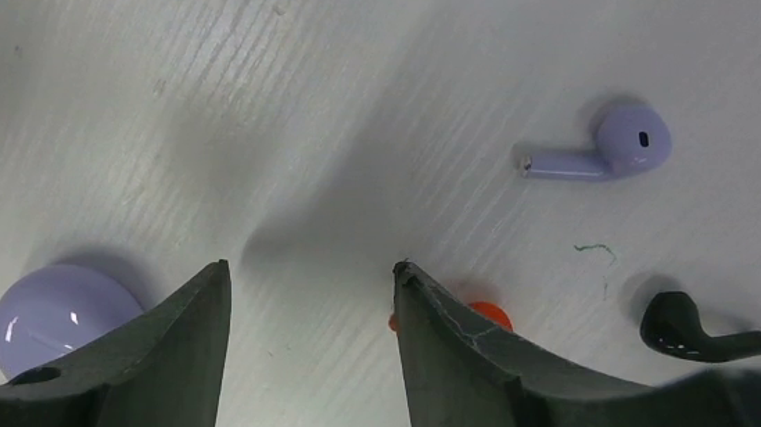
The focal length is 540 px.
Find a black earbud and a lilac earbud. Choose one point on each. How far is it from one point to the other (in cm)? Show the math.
Black earbud: pixel (671, 330), depth ≈ 13.4 cm
Lilac earbud: pixel (634, 143), depth ≈ 12.1 cm
Difference in the image plane ≈ 4.8 cm
Depth difference = 13.4 − 12.1 = 1.3 cm
Distance = √(difference in the image plane² + depth difference²) = √(4.8² + 1.3²) = 5.0 cm
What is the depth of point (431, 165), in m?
0.14
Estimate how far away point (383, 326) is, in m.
0.16
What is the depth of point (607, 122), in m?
0.13
